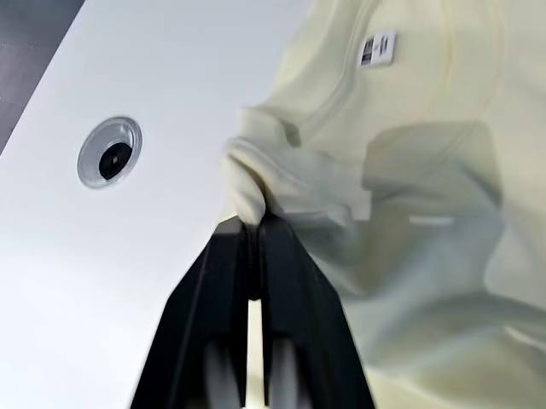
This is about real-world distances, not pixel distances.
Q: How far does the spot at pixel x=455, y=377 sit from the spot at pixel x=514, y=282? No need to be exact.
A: 44 millimeters
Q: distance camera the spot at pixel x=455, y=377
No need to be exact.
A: 99 millimeters
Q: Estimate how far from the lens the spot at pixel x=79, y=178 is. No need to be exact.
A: 218 millimeters
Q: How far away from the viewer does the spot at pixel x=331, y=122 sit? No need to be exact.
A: 129 millimeters
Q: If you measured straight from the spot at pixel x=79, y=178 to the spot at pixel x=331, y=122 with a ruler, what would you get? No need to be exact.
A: 212 millimeters
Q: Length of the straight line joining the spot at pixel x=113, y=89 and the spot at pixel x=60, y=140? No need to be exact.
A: 69 millimeters
